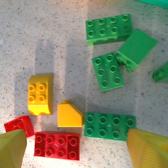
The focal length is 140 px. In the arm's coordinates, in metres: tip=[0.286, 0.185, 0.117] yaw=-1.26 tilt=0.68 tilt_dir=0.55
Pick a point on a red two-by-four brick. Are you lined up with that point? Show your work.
Red two-by-four brick: pixel (57, 144)
Where the gripper would land, going straight down: (88, 124)
Gap right in the image ≈ -0.043 m
Gap up in the image ≈ -0.025 m
Image right, in the arm's axes = (cos(yaw), sin(yaw)) = (cos(-1.26), sin(-1.26)) = (0.306, -0.952)
Image up, in the arm's axes = (-sin(yaw), cos(yaw)) = (0.952, 0.306)
Move = gap right · image right + gap up · image up = -0.043 · (0.306, -0.952) + (-0.025) · (0.952, 0.306) = (-0.037, 0.033) m
Goal = tip + move = (0.286, 0.185) + (-0.037, 0.033) = (0.249, 0.218) m
Distance to move = √((-0.037)² + 0.033²) = 0.050 m
Lined up (within 0.02 m)? 0.050 ≥ 0.02, so no
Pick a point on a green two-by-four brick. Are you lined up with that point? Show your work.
Green two-by-four brick: pixel (110, 125)
Where the gripper would land, going straight down: (88, 124)
Gap right in the image ≈ 0.027 m
Gap up in the image ≈ 0.000 m
Image right, in the arm's axes = (cos(yaw), sin(yaw)) = (cos(-1.26), sin(-1.26)) = (0.306, -0.952)
Image up, in the arm's axes = (-sin(yaw), cos(yaw)) = (0.952, 0.306)
Move = gap right · image right + gap up · image up = 0.027 · (0.306, -0.952) + 0.000 · (0.952, 0.306) = (0.008, -0.026) m
Goal = tip + move = (0.286, 0.185) + (0.008, -0.026) = (0.294, 0.159) m
Distance to move = √(0.008² + (-0.026)²) = 0.027 m
Lined up (within 0.02 m)? 0.027 ≥ 0.02, so no
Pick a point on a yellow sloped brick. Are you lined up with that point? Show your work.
Yellow sloped brick: pixel (69, 115)
Where the gripper would land, going straight down: (88, 124)
Gap right in the image ≈ -0.022 m
Gap up in the image ≈ 0.012 m
Image right, in the arm's axes = (cos(yaw), sin(yaw)) = (cos(-1.26), sin(-1.26)) = (0.306, -0.952)
Image up, in the arm's axes = (-sin(yaw), cos(yaw)) = (0.952, 0.306)
Move = gap right · image right + gap up · image up = -0.022 · (0.306, -0.952) + 0.012 · (0.952, 0.306) = (0.005, 0.025) m
Goal = tip + move = (0.286, 0.185) + (0.005, 0.025) = (0.291, 0.210) m
Distance to move = √(0.005² + 0.025²) = 0.025 m
Lined up (within 0.02 m)? 0.025 ≥ 0.02, so no
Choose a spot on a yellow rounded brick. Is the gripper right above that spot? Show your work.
Yellow rounded brick: pixel (41, 94)
Where the gripper would land, going straight down: (88, 124)
Gap right in the image ≈ -0.067 m
Gap up in the image ≈ 0.044 m
Image right, in the arm's axes = (cos(yaw), sin(yaw)) = (cos(-1.26), sin(-1.26)) = (0.306, -0.952)
Image up, in the arm's axes = (-sin(yaw), cos(yaw)) = (0.952, 0.306)
Move = gap right · image right + gap up · image up = -0.067 · (0.306, -0.952) + 0.044 · (0.952, 0.306) = (0.021, 0.077) m
Goal = tip + move = (0.286, 0.185) + (0.021, 0.077) = (0.307, 0.262) m
Distance to move = √(0.021² + 0.077²) = 0.080 m
Lined up (within 0.02 m)? 0.080 ≥ 0.02, so no
